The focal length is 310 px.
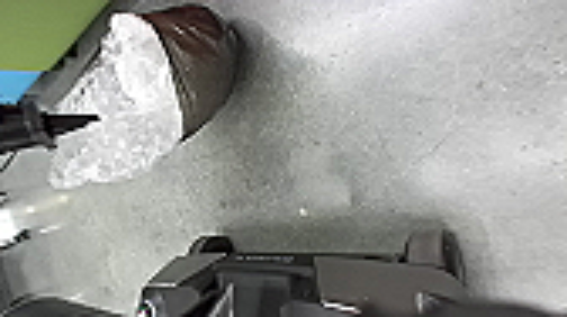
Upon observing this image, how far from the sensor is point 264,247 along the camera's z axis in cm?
82.8

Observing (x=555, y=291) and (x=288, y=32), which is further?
(x=288, y=32)

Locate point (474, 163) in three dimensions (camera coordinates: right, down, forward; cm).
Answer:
(33.6, 0.9, 53.5)

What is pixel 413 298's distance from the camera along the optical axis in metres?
0.396

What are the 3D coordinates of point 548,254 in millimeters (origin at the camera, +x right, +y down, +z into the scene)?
(433, 157, 497)

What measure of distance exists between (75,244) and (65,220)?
0.130 metres

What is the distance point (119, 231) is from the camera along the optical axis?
124.5cm

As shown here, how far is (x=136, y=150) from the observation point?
1.829ft

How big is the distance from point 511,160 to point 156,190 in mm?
987

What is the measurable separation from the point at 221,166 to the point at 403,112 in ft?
1.651

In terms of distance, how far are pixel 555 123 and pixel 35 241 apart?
2.379 m

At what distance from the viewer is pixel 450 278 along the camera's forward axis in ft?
1.411

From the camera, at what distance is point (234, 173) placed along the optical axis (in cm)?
84.0

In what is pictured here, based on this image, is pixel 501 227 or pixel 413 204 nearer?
pixel 501 227

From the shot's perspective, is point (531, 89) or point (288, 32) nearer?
point (531, 89)

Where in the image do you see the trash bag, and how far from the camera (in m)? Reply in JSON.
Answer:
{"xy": [200, 79], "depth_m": 0.583}

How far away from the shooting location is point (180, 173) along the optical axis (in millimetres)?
966

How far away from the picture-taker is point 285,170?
74.8 centimetres
